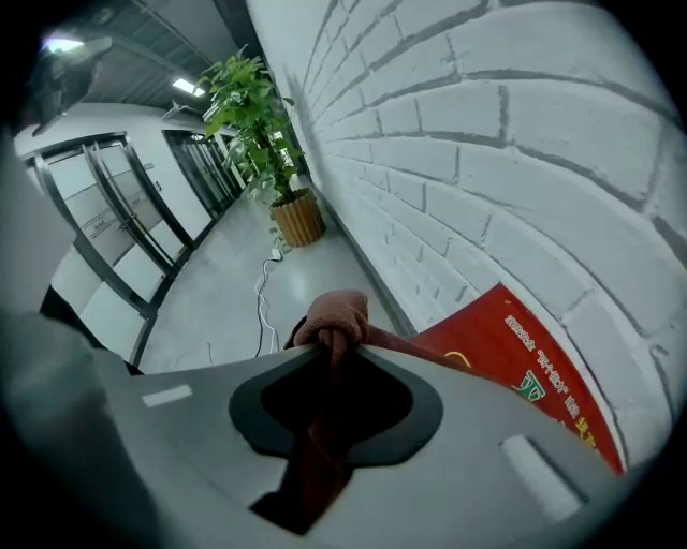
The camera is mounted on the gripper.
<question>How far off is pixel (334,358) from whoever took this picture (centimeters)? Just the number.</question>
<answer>9.6</answer>
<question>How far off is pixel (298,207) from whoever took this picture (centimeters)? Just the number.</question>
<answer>110.2</answer>
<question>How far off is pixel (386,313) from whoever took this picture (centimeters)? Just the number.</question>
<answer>70.9</answer>
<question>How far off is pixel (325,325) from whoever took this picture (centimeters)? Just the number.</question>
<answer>9.8</answer>
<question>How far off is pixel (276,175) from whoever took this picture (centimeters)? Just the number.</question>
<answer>95.5</answer>
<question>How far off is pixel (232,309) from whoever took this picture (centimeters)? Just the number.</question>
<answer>103.2</answer>
